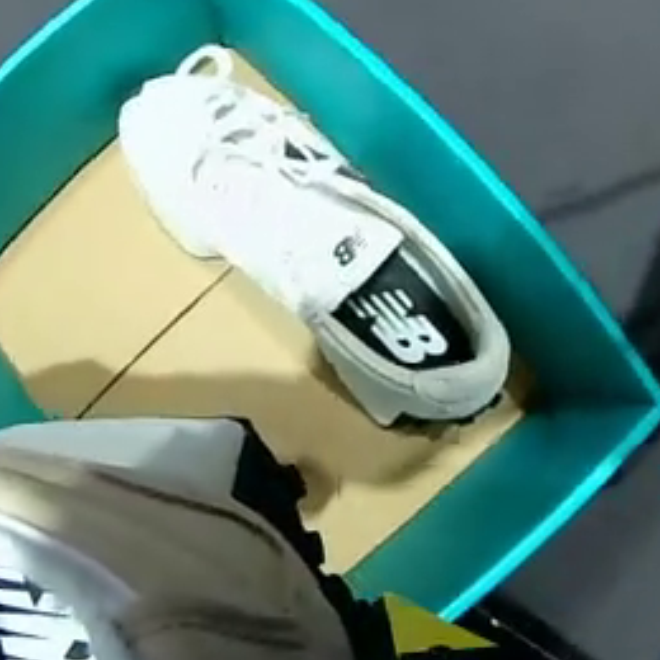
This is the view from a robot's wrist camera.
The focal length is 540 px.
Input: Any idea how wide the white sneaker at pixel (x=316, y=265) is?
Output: 7.4 centimeters
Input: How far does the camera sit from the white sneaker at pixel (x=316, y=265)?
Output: 25.3 centimeters
